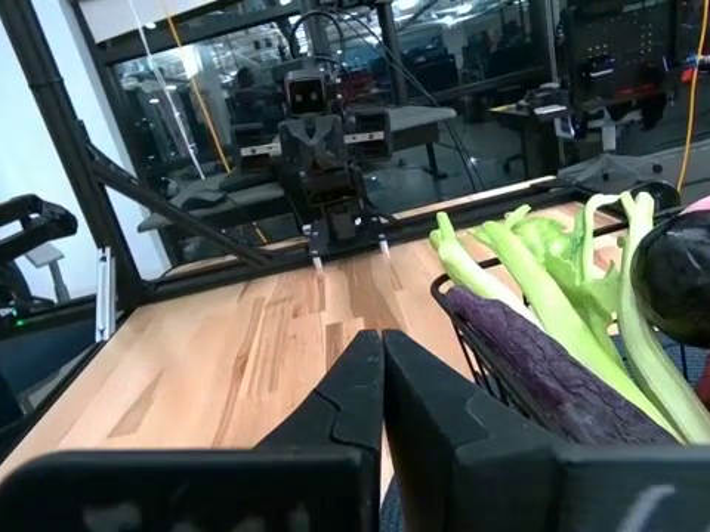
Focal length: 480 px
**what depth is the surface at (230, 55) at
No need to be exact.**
Estimated at 341 centimetres.

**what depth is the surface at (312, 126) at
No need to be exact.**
Estimated at 56 centimetres.

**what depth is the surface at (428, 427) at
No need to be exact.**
Estimated at 7 centimetres.

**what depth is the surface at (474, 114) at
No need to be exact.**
Estimated at 357 centimetres.

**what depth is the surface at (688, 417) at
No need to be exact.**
Estimated at 20 centimetres.

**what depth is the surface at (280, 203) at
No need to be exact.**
Estimated at 110 centimetres.

